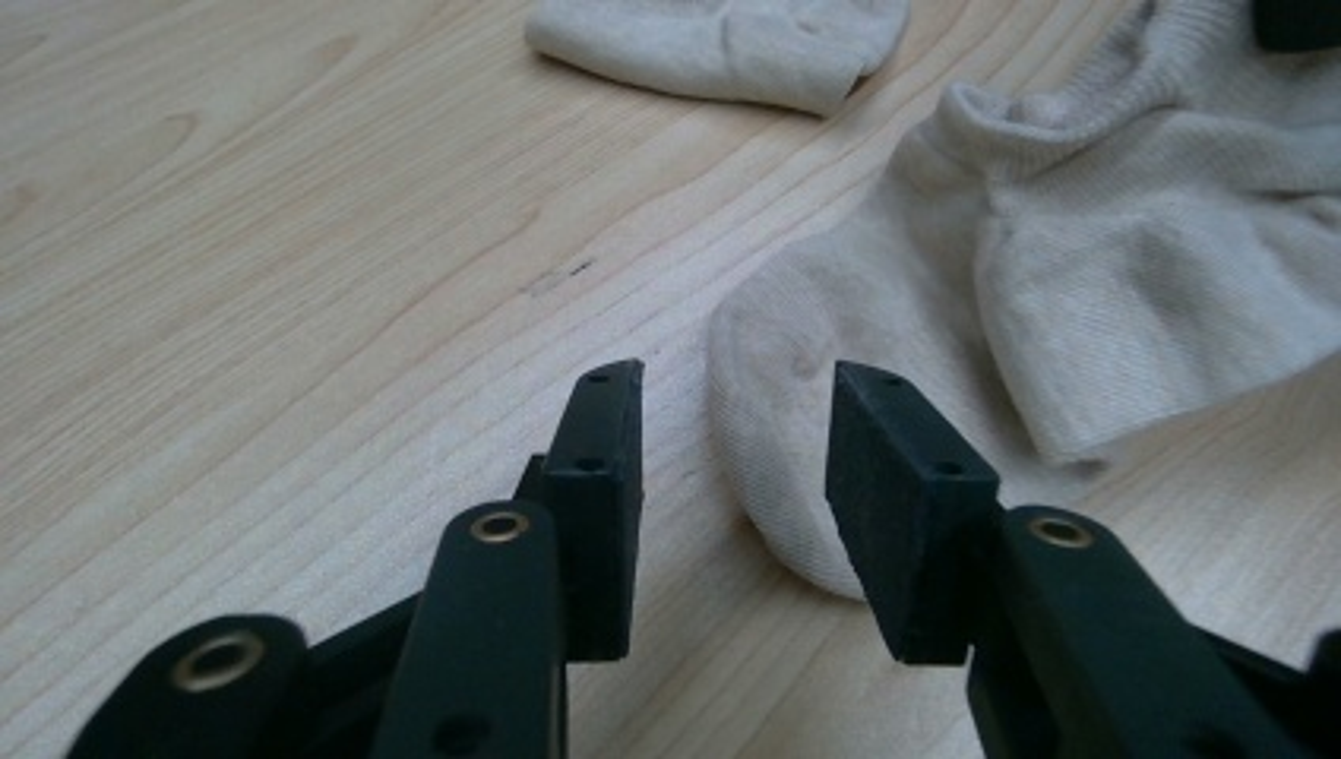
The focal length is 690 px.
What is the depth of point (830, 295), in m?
0.151
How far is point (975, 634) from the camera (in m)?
0.073
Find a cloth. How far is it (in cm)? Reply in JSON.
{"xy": [760, 52], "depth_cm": 17.9}
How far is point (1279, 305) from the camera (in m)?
0.094
